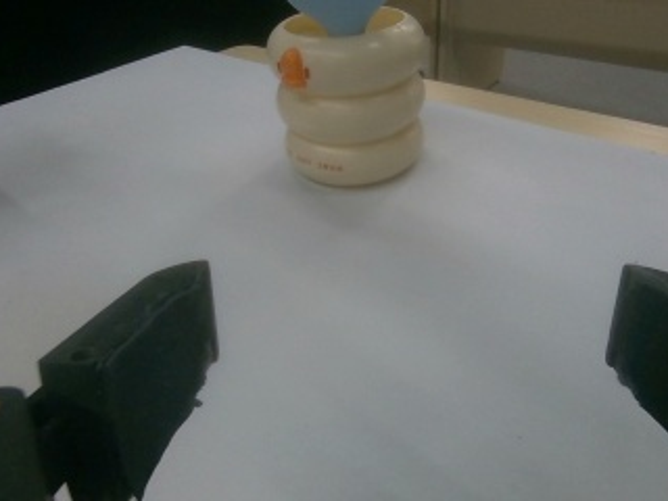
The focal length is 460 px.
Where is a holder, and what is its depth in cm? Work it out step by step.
Location: (351, 99)
Edge pixels: (347, 35), (363, 184)
Span in pixels = sqrt((363 - 347)^2 + (184 - 35)^2) = 150 px
True span ≈ 9.4 cm
Distance from the camera = focal length * true span / span in pixels = 460 * 9.4 / 150 = 28.8 cm
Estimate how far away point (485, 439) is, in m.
0.176
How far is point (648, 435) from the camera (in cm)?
17.1
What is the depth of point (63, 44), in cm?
92.3
